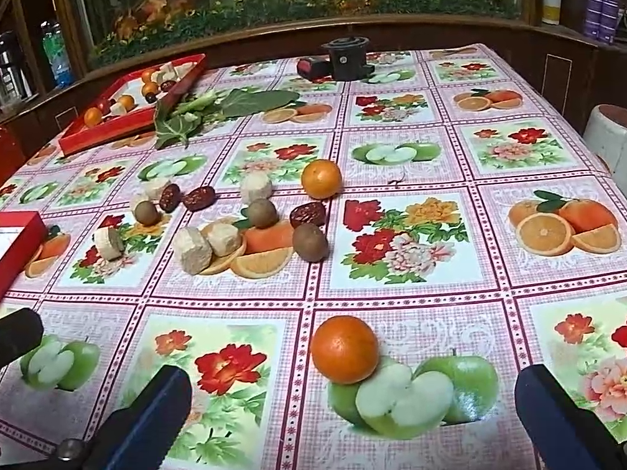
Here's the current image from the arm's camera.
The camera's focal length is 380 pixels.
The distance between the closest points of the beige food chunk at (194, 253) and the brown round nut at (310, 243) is 2.3 inches.
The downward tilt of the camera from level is 40°.
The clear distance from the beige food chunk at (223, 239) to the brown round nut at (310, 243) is 1.8 inches.
